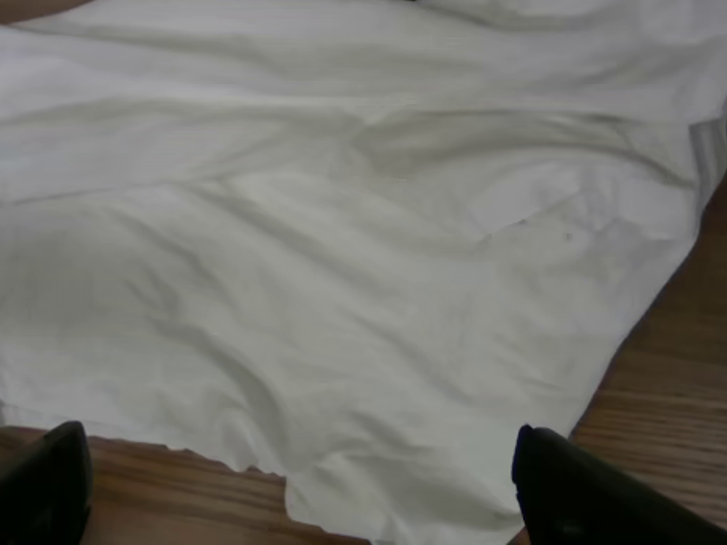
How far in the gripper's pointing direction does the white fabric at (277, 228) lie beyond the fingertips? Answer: 235mm
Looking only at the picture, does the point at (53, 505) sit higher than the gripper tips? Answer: no
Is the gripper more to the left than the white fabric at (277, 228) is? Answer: no
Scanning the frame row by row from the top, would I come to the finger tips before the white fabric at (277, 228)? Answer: no
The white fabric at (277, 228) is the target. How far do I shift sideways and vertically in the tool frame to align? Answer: left by 24mm / down by 44mm
